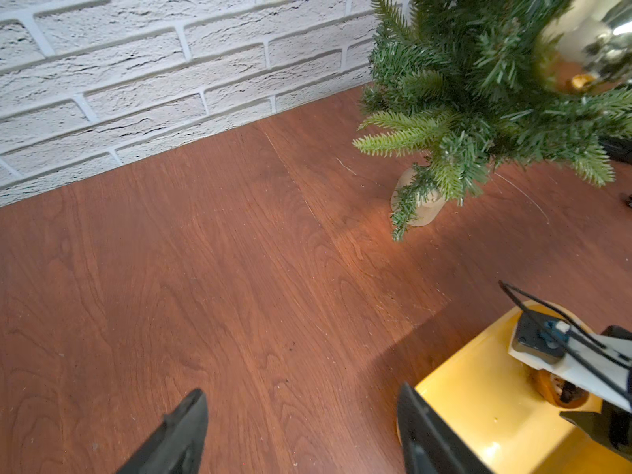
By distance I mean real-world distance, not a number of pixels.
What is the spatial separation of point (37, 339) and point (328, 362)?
0.37 metres

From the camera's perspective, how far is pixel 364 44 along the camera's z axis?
1.882 feet

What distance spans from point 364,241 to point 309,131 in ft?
0.80

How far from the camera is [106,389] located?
302 millimetres

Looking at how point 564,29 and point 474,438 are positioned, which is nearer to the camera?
point 564,29

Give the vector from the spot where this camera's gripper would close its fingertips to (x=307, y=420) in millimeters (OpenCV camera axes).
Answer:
(-6, 146, 208)

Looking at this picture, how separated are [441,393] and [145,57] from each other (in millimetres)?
589

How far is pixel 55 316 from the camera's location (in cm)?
33.5

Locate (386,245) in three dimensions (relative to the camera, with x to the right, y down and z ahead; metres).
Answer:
(0.107, 0.013, 0.414)

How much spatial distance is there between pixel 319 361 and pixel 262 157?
0.34 m

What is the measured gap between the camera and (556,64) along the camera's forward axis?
0.551ft

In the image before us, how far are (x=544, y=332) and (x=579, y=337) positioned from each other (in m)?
0.02

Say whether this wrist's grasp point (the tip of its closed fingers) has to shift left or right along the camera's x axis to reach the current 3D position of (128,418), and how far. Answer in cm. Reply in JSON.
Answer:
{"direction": "left", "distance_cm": 21.1}

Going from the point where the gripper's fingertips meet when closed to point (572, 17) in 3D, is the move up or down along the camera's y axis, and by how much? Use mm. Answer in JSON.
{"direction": "up", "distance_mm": 168}

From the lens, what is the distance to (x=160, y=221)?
1.348 feet

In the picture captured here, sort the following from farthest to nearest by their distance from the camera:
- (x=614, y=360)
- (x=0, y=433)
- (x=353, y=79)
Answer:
(x=353, y=79) > (x=0, y=433) > (x=614, y=360)

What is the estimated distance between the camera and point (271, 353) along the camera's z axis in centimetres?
33.2

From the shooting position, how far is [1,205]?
1.371 ft

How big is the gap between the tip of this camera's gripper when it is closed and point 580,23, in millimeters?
231

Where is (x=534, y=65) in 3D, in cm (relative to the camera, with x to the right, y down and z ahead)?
(13.8, -10.2, 17.8)

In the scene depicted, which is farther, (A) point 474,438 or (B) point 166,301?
(B) point 166,301

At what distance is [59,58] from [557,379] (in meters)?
0.72

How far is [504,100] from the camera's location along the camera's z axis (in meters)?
0.22

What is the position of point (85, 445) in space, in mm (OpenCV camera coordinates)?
(-256, 216, 276)

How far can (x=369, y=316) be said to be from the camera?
0.36 metres

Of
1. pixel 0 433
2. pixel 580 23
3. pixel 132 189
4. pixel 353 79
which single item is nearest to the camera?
pixel 580 23

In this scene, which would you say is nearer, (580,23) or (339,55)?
(580,23)
